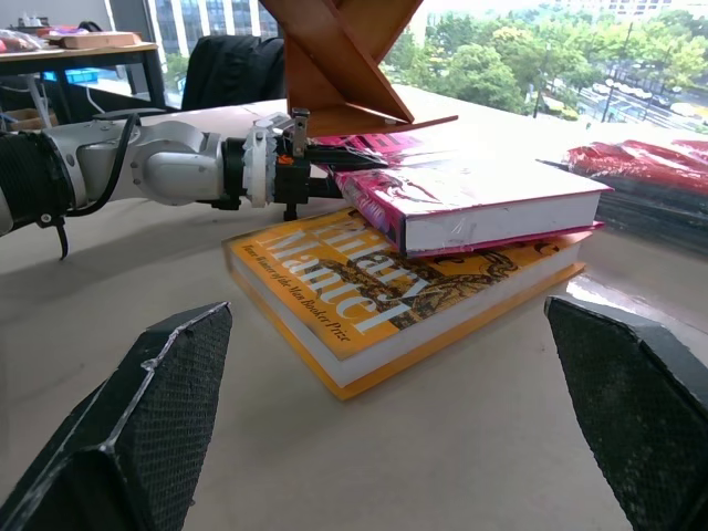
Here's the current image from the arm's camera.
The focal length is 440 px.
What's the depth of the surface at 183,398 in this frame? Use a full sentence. The surface at 183,398 appears at a camera distance of 7.4 cm.
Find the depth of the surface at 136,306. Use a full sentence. From the lens, the surface at 136,306 is about 30.2 cm away.
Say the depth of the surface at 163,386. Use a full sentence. The range from the camera to the surface at 163,386 is 6.8 cm.
